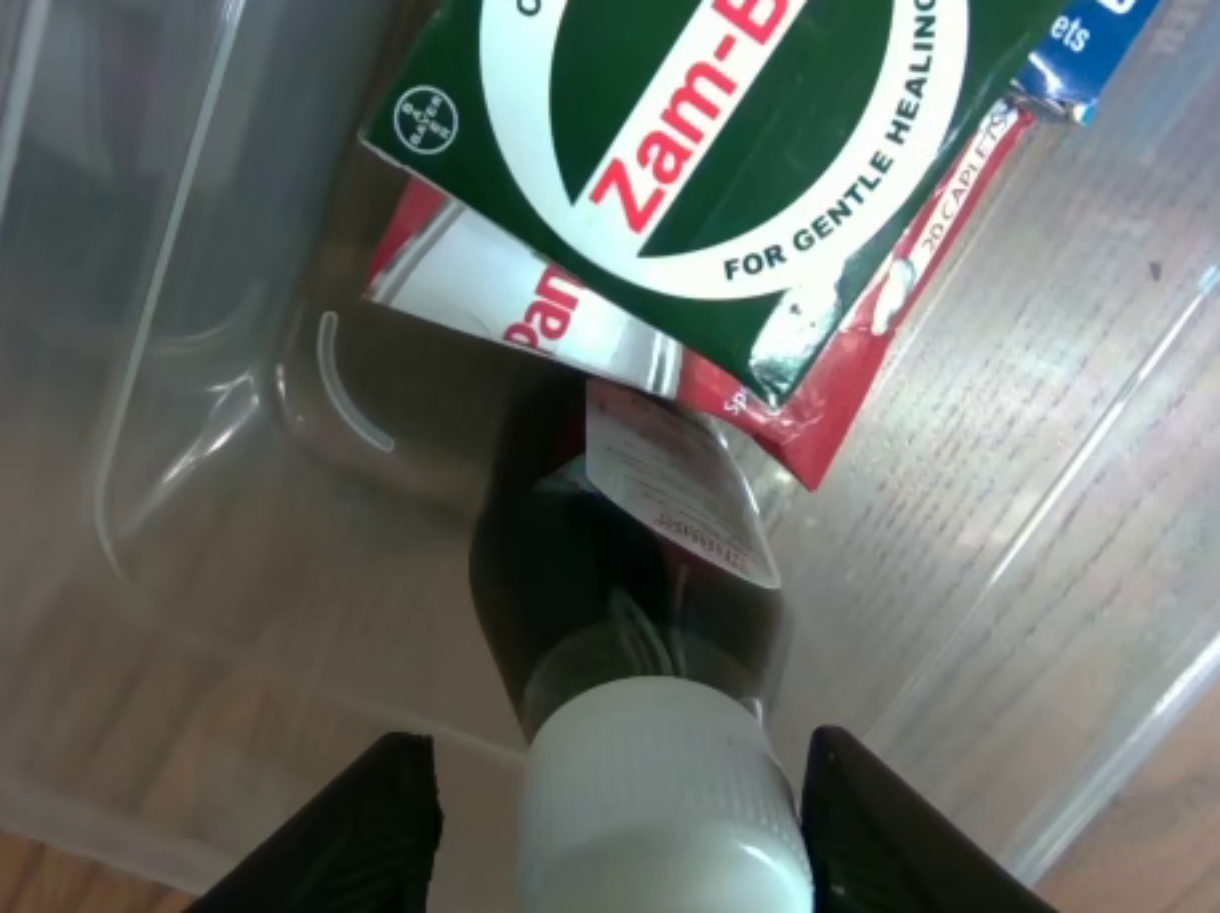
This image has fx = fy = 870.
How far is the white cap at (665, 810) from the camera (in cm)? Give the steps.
Actual span ~ 2.5 cm
Edge pixels: (523, 810), (792, 810)
Apparent span = 792 - 523 = 269 px
Distance = focal length * actual span / apparent span = 870 * 2.5 / 269 = 8.1 cm
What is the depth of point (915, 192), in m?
0.104
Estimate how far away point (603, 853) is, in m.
0.075
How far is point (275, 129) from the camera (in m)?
0.162
